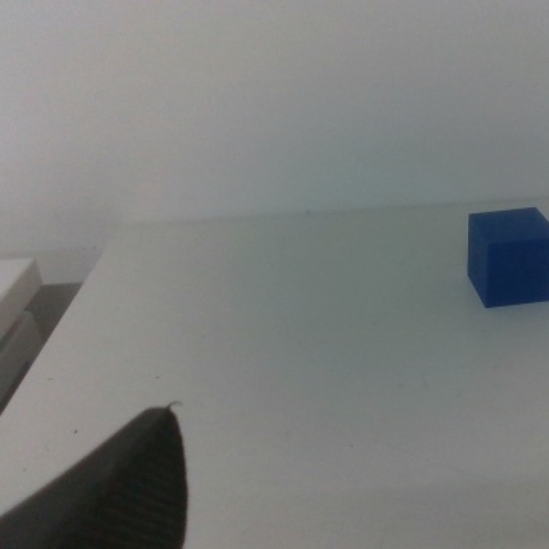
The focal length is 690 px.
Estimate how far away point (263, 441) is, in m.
0.368
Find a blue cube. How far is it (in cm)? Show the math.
Position in the image: (513, 237)
Edges: (509, 211), (519, 302)
Size in pixels = √((519 − 509)² + (302 − 211)²) = 92 px
Physical size ≈ 6.5 cm
Distance from the camera = focal length × physical size ÷ size in pixels = 690 × 6.5 ÷ 92 = 48.8 cm
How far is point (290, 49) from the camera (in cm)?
55.7
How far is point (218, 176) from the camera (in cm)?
60.5
